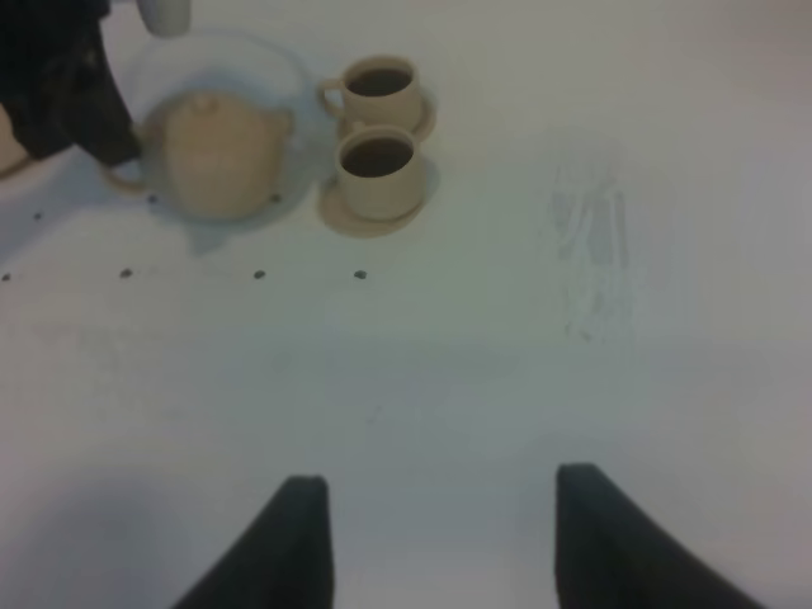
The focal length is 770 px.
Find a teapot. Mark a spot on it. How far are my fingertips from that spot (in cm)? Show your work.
Where the fingertips would meet: at (424, 498), depth ≈ 12.0 cm
Teapot: at (212, 149), depth ≈ 46.0 cm
Forward = object depth - fingertip depth = 46.0 - 12.0 = 34.0 cm
Right of the fingertips ≈ -11.9 cm
Down from the fingertips ≈ -12.3 cm
Total distance = sqrt(forward^2 + right^2 + down^2) = sqrt(34.0^2 + (-11.9)^2 + (-12.3)^2) = 38.1 cm
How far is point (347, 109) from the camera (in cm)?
54.0
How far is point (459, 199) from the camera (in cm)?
50.2
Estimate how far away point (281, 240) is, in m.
0.50
